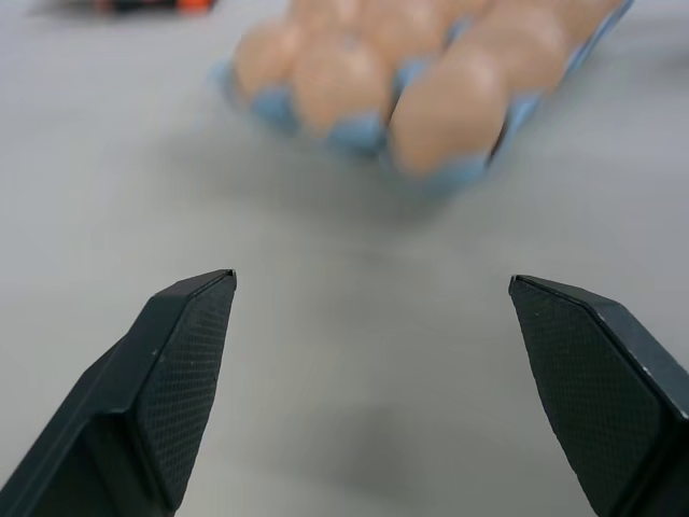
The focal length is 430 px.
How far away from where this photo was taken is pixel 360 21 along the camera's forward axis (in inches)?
7.88

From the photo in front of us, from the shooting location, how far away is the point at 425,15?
19.5 cm

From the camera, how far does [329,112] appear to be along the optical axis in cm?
16.8

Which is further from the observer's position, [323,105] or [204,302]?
[323,105]

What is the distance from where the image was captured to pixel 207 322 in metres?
0.083

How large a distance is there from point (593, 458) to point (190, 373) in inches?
2.72

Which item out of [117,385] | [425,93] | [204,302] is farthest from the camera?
[425,93]

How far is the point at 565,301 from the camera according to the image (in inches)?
3.12

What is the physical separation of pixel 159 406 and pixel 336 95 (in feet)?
0.451

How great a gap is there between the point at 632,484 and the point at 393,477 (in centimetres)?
5.3

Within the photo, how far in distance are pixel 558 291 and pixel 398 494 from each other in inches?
2.28

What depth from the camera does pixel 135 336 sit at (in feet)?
0.216

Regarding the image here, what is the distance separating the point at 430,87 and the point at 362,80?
1.12 inches

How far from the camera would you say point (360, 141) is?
16.8 cm

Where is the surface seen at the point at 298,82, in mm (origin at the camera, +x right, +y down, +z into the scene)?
(-19, -72, 171)

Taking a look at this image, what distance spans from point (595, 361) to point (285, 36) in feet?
0.618

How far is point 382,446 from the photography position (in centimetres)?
10.7

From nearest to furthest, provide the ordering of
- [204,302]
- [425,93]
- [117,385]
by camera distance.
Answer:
[117,385] < [204,302] < [425,93]

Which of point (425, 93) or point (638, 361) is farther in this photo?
point (425, 93)

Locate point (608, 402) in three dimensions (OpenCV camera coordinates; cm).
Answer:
(4.2, 2.3, 6.6)

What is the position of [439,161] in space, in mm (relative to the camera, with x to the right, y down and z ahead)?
(35, -37, 158)

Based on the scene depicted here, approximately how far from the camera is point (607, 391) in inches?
2.62
